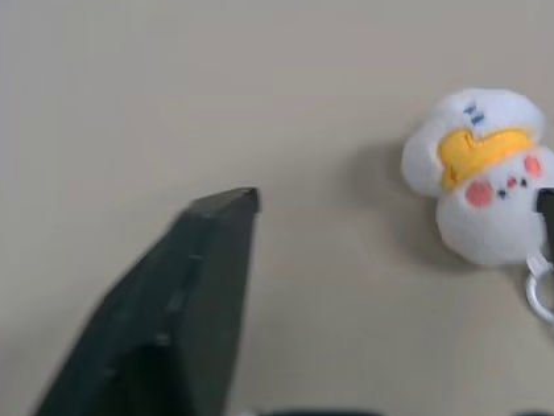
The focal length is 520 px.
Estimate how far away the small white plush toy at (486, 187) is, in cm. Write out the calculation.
Actual size ~ 6.5 cm
Edge pixels: (451, 250), (534, 104)
Size in the image = sqrt((534 - 451)**2 + (250 - 104)**2) = 168 px
Distance = focal length * actual size / size in the image = 520 * 6.5 / 168 = 20.1 cm
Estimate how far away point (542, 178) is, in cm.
18.5
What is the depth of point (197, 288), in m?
0.068
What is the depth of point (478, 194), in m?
0.184
